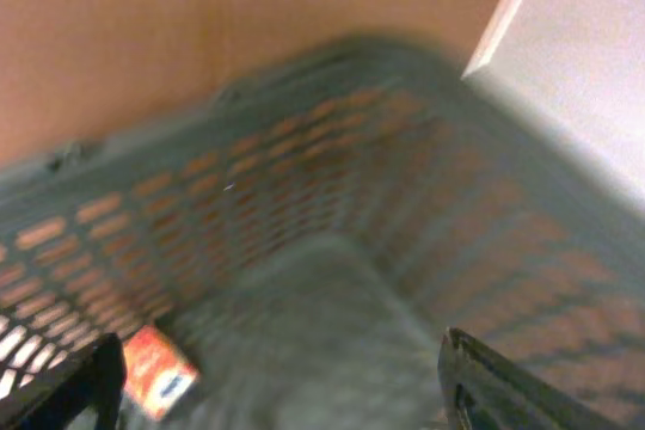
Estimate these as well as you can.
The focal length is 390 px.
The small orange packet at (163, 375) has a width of 7.6 centimeters.
